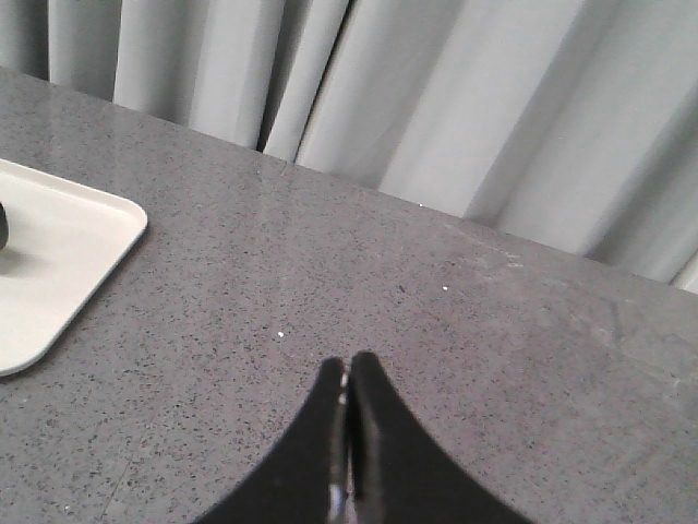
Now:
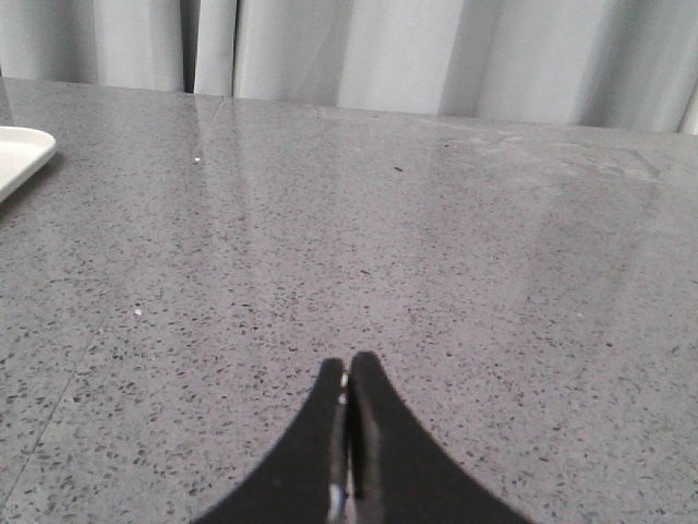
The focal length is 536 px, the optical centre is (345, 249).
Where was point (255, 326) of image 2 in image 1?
[248, 445]
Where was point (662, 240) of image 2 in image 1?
[579, 421]
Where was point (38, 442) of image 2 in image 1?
[103, 512]
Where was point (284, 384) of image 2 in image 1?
hidden
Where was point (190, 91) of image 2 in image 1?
[261, 150]
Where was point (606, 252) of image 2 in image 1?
[527, 424]
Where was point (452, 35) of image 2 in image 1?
[489, 162]
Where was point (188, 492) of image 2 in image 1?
out of view
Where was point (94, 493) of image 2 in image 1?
out of view
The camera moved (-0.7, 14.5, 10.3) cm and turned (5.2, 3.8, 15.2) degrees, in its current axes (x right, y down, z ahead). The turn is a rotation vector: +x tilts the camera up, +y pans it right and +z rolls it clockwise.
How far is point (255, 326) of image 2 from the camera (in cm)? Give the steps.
In image 1: (248, 445)
Lens distortion: small
Without the rotation = (248, 445) rotated by (-5.2, -3.8, -15.2) degrees = (271, 529)
Parallax in y = 529 - 326 = 203 px
Pixels from centre = 529 - 249 = 280 px
Depth = (focal length * move down - pixels from centre * move ahead) / parallax = (536 * 14.5 - 280 * 10.3) / 203 = (7772 - 2884) / 203 = 4888 / 203 = 24.1 cm
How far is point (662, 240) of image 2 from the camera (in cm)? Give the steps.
In image 1: (579, 421)
Lens distortion: small
Without the rotation = (579, 421) rotated by (-5.2, -3.8, -15.2) degrees = (587, 406)
Parallax in y = 406 - 240 = 166 px
Pixels from centre = 406 - 249 = 157 px
Depth = (focal length * move down - pixels from centre * move ahead) / parallax = (536 * 14.5 - 157 * 10.3) / 166 = (7772 - 1617.1) / 166 = 6154.9 / 166 = 37.1 cm
